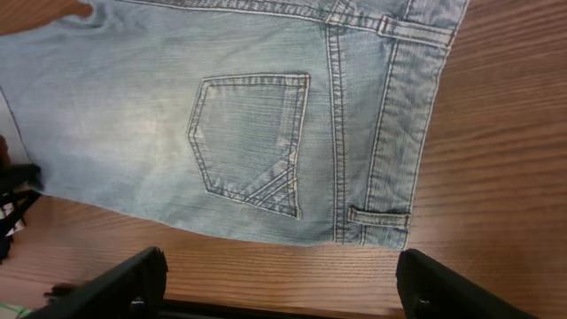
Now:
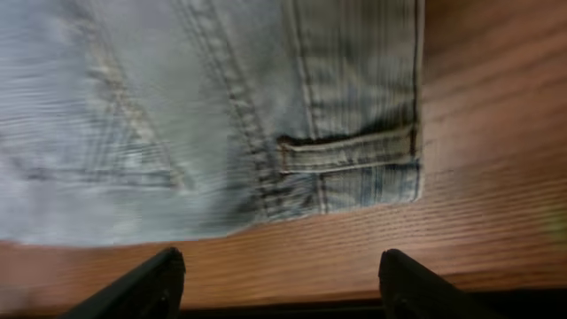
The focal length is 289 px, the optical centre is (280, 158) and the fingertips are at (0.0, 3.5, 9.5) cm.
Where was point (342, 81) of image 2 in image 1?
[384, 190]
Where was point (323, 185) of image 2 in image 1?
[365, 230]
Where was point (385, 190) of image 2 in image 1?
[391, 239]
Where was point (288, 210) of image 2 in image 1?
[346, 238]
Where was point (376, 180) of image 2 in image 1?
[388, 233]
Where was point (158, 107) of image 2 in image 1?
[304, 179]
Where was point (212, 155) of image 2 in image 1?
[318, 205]
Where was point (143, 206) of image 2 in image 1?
[268, 221]
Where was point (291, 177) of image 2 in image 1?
[351, 224]
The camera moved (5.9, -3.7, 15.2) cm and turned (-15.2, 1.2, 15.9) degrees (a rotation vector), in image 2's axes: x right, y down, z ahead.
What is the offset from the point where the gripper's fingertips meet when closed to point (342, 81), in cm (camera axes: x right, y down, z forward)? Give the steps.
Match in image 1: (384, 190)
Lens distortion: small
Without the rotation = (384, 190) rotated by (15.2, -1.2, -15.9) degrees = (373, 84)
Shift in x = 373 - 342 = 31 px
Pixels from centre = 373 - 280 = 93 px
Depth = (focal length × move right - pixels from centre × move ahead) / shift = (289 × 5.9 - 93 × 15.2) / 31 = (1705.1 - 1413.6) / 31 = 291.5 / 31 = 9.4 cm
Right of the camera = (x - centre x) × depth / focal length = (342 - 280) × 9.4 / 289 = 2.0 cm
Down from the camera = (y - centre y) × depth / focal length = (81 - 158) × 9.4 / 289 = -2.5 cm
Offset = (right, down, depth) - fingertips = (2.0, -2.5, 9.4) - (0.0, 3.5, 9.5) = (2.0, -6.0, -0.1) cm
If I closed now, would that point be between the fingertips? no
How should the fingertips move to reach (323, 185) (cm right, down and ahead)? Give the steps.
Match in image 1: (365, 230)
Lens distortion: small
Without the rotation = (365, 230) rotated by (15.2, -1.2, -15.9) degrees = (363, 128)
Shift in y = 128 - 185 = -57 px
Pixels from centre = 128 - 158 = -30 px
Depth = (focal length × move down - pixels from centre × move ahead) / shift = (289 × (-3.7) - (-30) × 15.2) / (-57) = (-1069.3 - (-456)) / (-57) = -613.3 / (-57) = 10.8 cm
Right of the camera = (x - centre x) × depth / focal length = (323 - 280) × 10.8 / 289 = 1.6 cm
Down from the camera = (y - centre y) × depth / focal length = (185 - 158) × 10.8 / 289 = 1.0 cm
Offset = (right, down, depth) - fingertips = (1.6, 1.0, 10.8) - (0.0, 3.5, 9.5) = (1.6, -2.5, 1.3) cm
If I closed now, would that point be between the fingertips? no
